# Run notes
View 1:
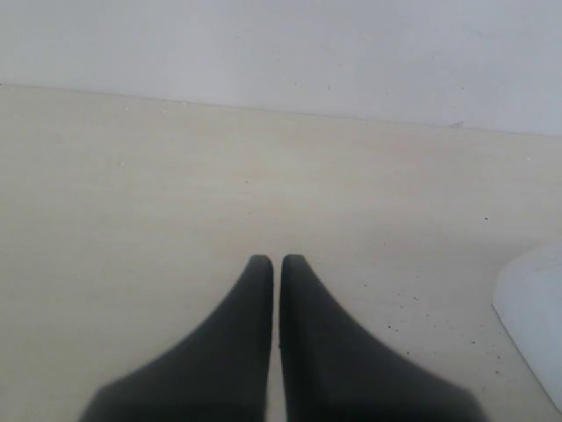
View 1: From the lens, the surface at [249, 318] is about eight centimetres away.
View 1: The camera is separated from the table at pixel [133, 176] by forty-eight centimetres.
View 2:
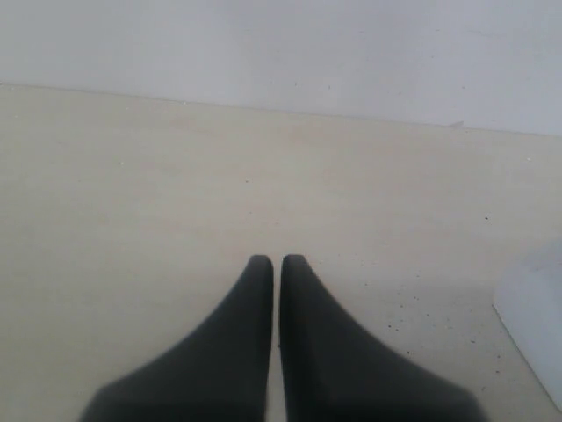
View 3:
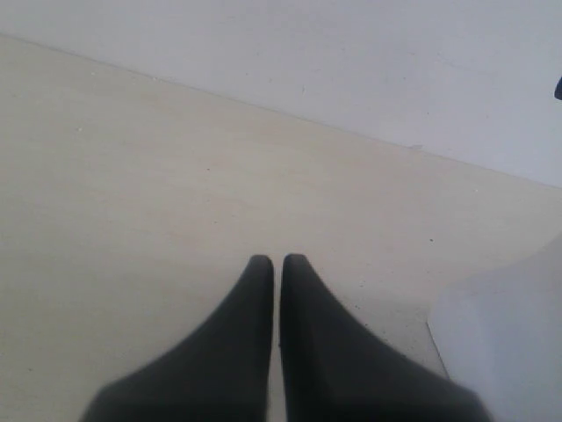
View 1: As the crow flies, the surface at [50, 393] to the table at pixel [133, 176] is twenty-six centimetres.
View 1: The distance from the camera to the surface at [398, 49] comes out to sixty-four centimetres.
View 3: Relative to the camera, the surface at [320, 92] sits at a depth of sixty-eight centimetres.
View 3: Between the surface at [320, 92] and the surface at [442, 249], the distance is thirty-one centimetres.
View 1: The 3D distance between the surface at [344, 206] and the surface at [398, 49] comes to thirty centimetres.
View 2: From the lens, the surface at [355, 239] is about forty-three centimetres away.
